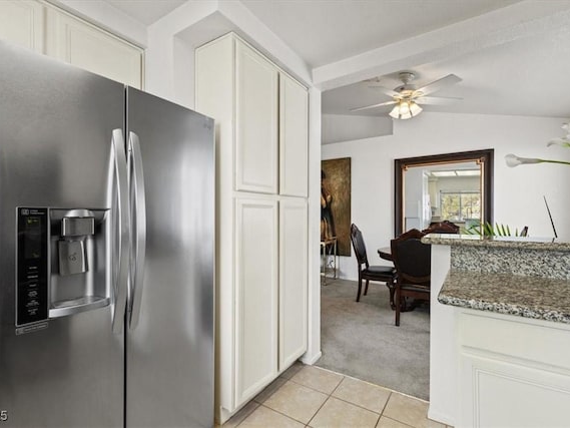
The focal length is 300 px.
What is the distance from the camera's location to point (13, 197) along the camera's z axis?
2.92 feet

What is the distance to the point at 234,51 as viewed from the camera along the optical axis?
167 centimetres

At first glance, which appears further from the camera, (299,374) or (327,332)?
(327,332)

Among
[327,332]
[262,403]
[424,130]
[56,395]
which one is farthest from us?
[424,130]

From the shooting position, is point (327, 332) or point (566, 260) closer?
point (566, 260)

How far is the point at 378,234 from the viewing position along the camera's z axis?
5.20m

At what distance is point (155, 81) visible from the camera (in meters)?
1.76

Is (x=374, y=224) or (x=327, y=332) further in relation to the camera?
(x=374, y=224)

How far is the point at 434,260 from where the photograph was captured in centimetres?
174

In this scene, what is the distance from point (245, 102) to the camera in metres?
1.76

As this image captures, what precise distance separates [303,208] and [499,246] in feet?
4.24

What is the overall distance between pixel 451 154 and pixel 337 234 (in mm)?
2184

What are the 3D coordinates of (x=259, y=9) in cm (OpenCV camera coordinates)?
(-14, -115, 172)

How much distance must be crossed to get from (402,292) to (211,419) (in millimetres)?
2376

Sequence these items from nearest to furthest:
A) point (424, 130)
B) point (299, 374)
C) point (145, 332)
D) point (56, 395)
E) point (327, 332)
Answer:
point (56, 395) → point (145, 332) → point (299, 374) → point (327, 332) → point (424, 130)

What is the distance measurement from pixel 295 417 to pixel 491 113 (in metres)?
4.46

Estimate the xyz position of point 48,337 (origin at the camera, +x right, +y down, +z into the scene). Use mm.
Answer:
(-777, 404, 967)

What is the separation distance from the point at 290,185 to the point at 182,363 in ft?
4.27

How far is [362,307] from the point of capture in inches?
154

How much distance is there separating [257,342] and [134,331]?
0.85 m

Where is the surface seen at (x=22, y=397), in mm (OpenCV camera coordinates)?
(-817, 570, 912)

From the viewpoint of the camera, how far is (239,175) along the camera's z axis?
1717 millimetres

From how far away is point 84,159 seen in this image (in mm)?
1055
